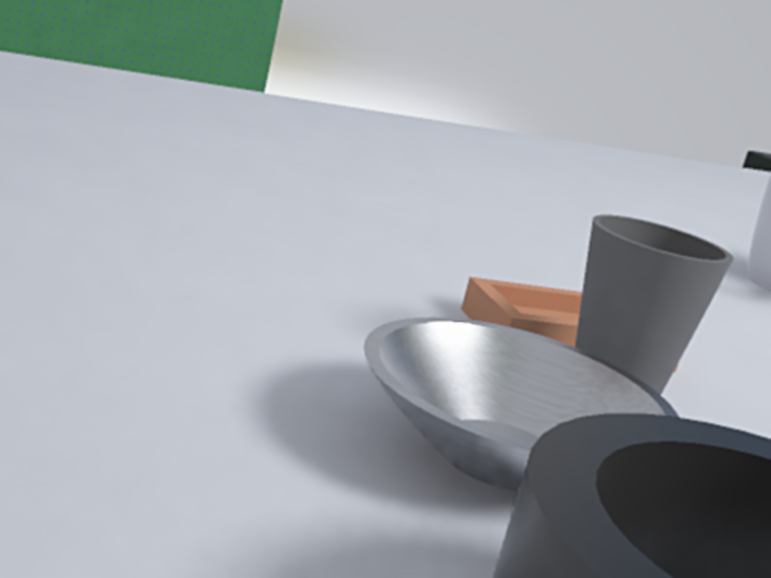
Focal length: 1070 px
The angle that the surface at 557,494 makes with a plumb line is 90°.
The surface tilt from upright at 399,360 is 46°.
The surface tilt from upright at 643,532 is 0°.
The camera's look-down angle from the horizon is 17°.
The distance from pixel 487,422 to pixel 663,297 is 7cm.
